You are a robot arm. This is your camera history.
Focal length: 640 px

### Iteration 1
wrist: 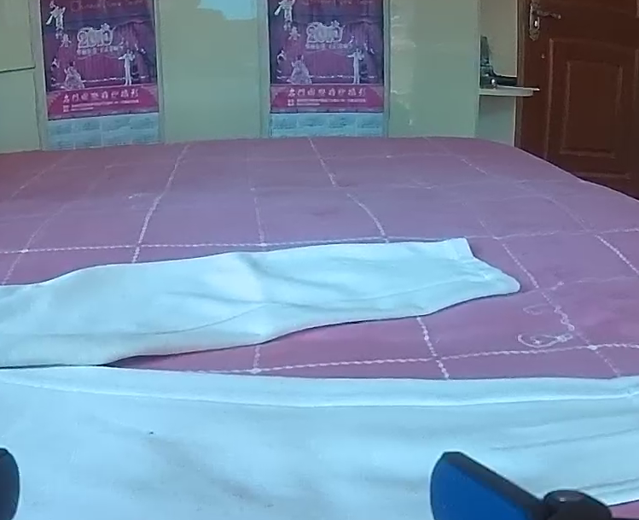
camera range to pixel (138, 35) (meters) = 2.0

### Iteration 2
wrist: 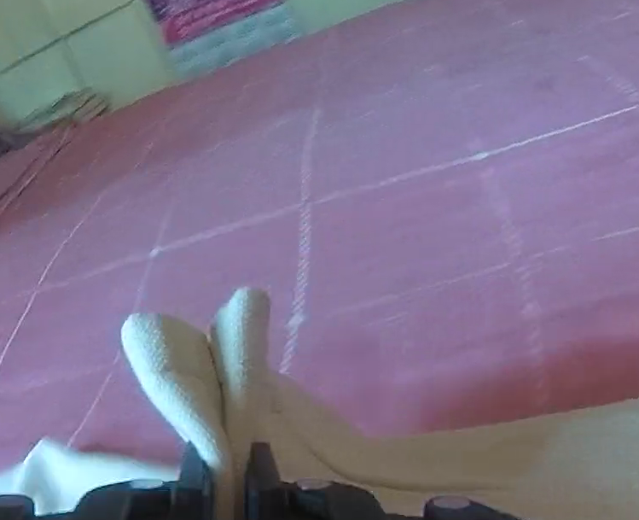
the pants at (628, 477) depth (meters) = 0.2
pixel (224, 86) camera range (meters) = 1.1
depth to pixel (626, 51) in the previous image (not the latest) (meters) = 2.9
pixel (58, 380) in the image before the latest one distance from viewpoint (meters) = 0.5
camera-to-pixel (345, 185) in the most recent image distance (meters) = 0.6
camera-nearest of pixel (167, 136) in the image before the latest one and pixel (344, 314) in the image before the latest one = pixel (344, 314) in the image before the latest one
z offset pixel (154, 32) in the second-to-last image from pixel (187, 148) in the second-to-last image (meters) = 0.6
